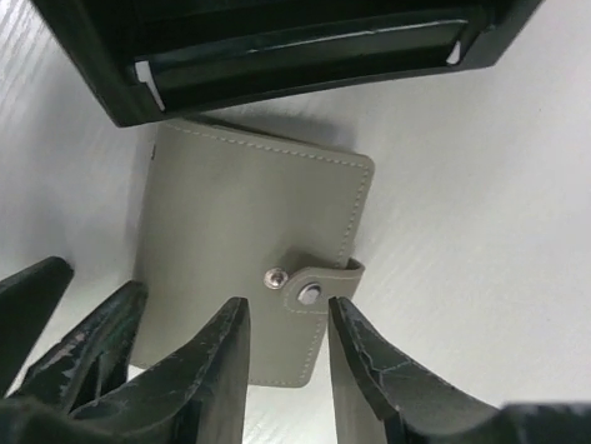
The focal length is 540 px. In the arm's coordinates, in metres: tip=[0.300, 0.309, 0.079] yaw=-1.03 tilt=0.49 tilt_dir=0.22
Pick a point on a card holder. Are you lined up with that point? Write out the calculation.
Card holder: pixel (254, 194)
Where the gripper would land: (264, 231)
Offset right in the image ≈ -0.003 m
Offset up in the image ≈ 0.014 m
Image right, in the arm's axes = (cos(yaw), sin(yaw)) = (cos(-1.03), sin(-1.03)) = (0.515, -0.857)
Image up, in the arm's axes = (-sin(yaw), cos(yaw)) = (0.857, 0.515)
Move = offset right × image right + offset up × image up = -0.003 × (0.515, -0.857) + 0.014 × (0.857, 0.515) = (0.010, 0.010) m
Goal = tip + move = (0.300, 0.309) + (0.010, 0.010) = (0.310, 0.319) m
Distance to move = √(0.010² + 0.010²) = 0.014 m
Lined up (within 0.02 m)? 0.014 < 0.02, so yes
